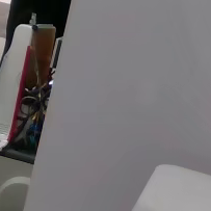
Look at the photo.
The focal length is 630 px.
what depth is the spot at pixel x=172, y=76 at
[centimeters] 76.4 centimeters from the camera.
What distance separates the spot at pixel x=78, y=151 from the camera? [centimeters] It's about 81.3 centimeters away.
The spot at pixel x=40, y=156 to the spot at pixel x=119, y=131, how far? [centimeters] ~11.2 centimeters
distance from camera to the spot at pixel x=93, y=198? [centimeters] Its depth is about 81.9 centimeters.
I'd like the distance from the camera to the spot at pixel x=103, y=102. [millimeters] The spot at pixel x=103, y=102 sits about 793 millimeters away.
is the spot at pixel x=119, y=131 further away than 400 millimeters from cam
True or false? true
